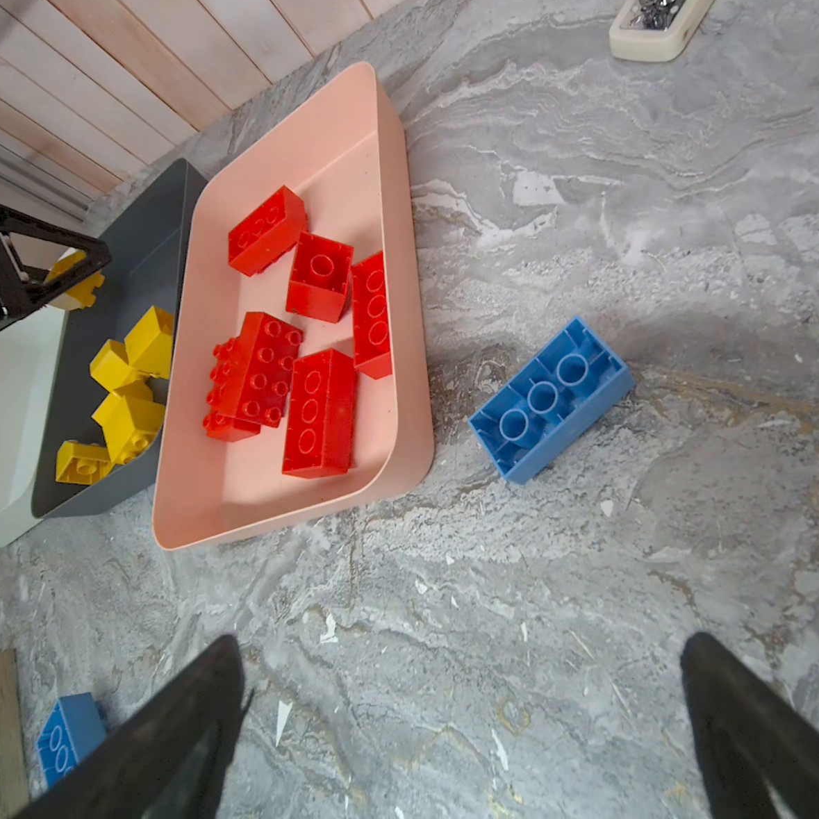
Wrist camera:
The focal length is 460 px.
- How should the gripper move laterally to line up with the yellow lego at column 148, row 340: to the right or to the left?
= left
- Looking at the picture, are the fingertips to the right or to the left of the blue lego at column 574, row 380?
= left
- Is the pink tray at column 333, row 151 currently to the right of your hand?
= Nope.
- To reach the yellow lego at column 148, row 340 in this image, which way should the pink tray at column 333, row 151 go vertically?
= down
